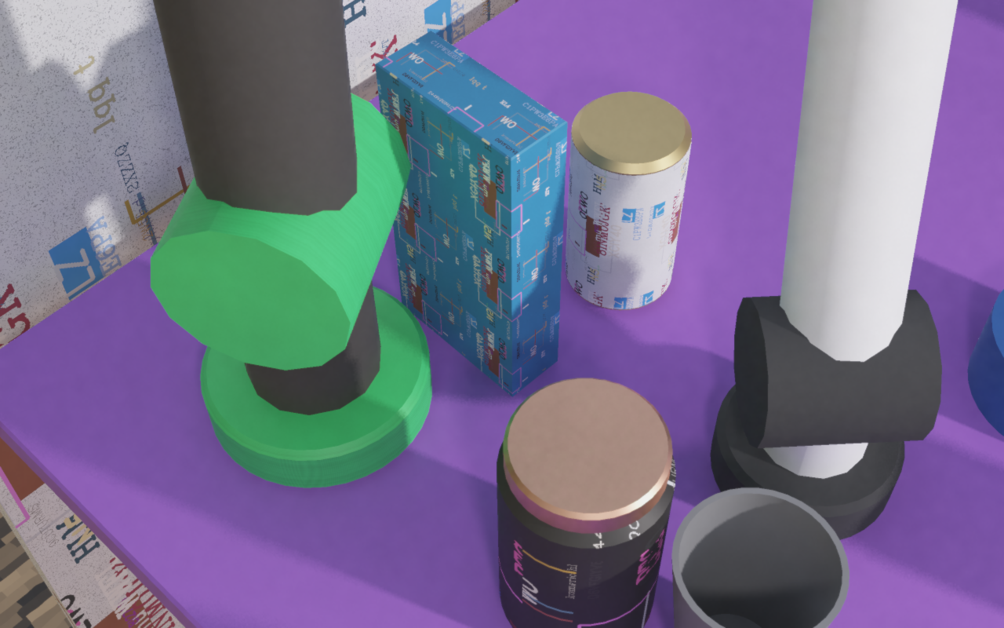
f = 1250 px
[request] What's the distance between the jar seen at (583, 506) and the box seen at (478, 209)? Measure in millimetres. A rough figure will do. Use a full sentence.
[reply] The jar seen at (583, 506) and the box seen at (478, 209) are 177 millimetres apart.
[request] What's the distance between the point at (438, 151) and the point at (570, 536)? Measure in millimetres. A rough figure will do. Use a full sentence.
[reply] The point at (438, 151) and the point at (570, 536) are 207 millimetres apart.
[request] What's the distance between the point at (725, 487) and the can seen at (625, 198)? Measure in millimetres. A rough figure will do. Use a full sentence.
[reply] The point at (725, 487) and the can seen at (625, 198) are 164 millimetres apart.
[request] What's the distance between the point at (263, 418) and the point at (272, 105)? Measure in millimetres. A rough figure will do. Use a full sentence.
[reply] The point at (263, 418) and the point at (272, 105) are 220 millimetres apart.
